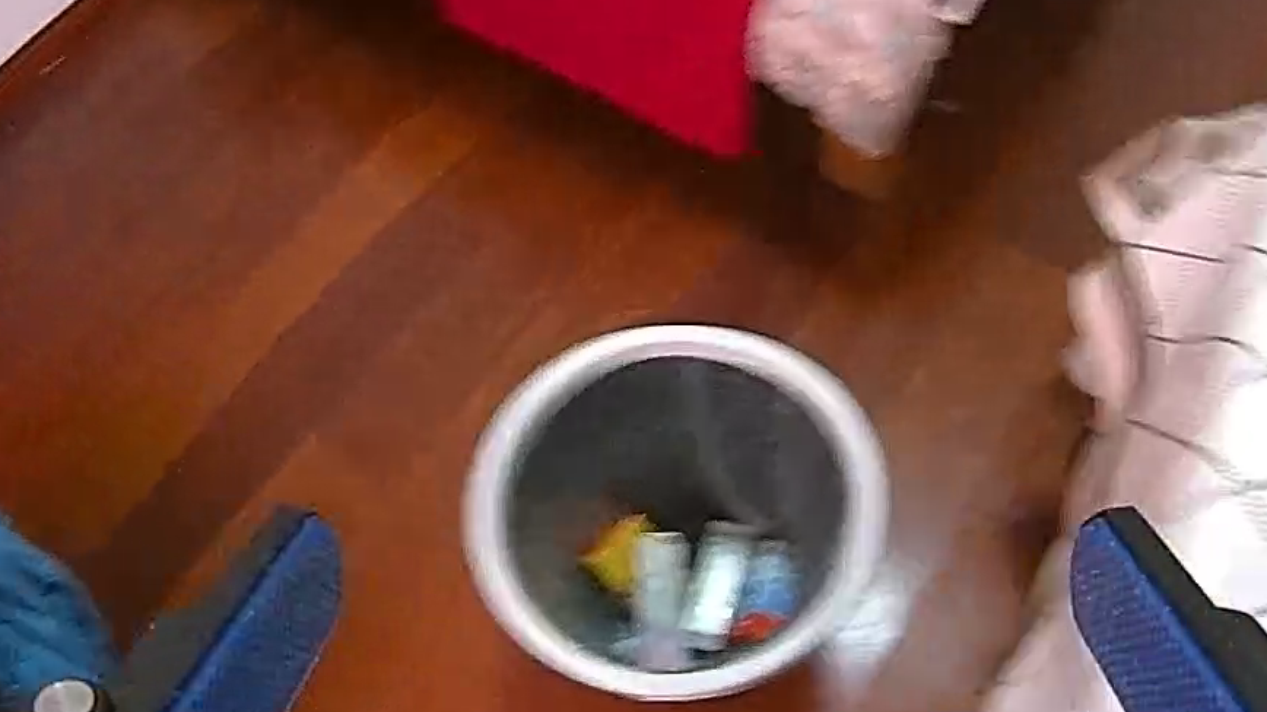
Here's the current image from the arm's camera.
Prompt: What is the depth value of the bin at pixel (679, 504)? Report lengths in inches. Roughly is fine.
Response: 28 in, roughly.

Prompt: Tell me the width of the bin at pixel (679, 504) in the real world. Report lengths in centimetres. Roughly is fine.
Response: Somewhere near 25 cm.

